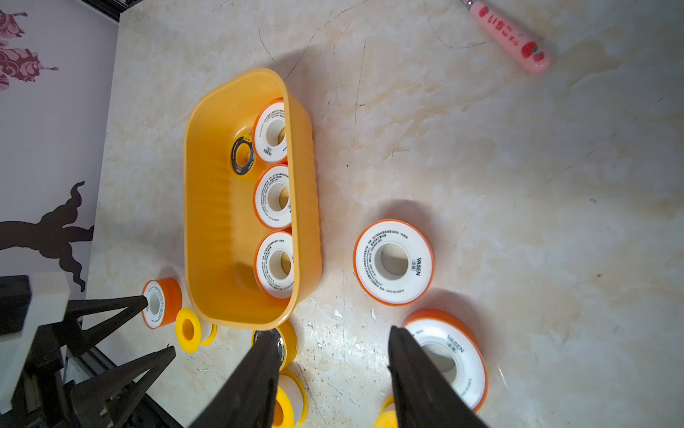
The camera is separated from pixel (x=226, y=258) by 325 millimetres.
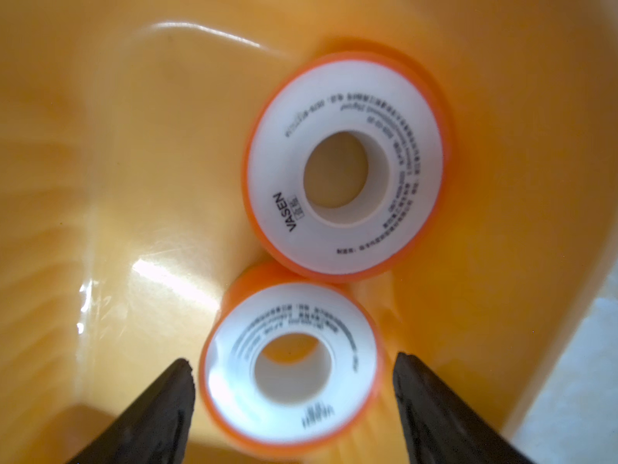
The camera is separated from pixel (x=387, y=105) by 90 millimetres.
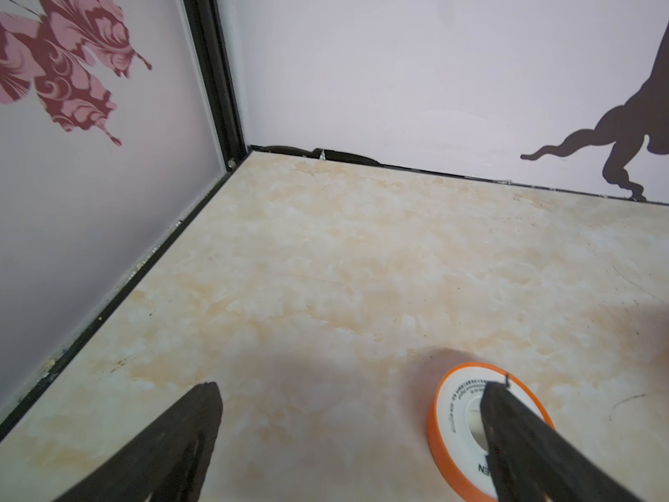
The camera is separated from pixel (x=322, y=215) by 332 millimetres.
